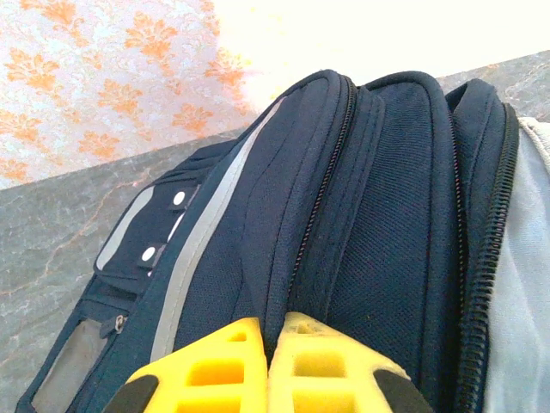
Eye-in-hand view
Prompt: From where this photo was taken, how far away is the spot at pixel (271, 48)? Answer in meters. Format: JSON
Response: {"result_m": 0.406}

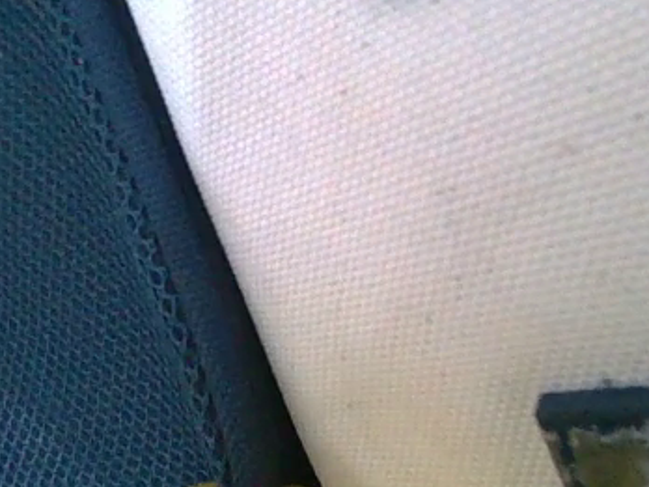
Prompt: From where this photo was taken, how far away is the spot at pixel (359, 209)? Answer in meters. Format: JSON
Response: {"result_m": 0.066}

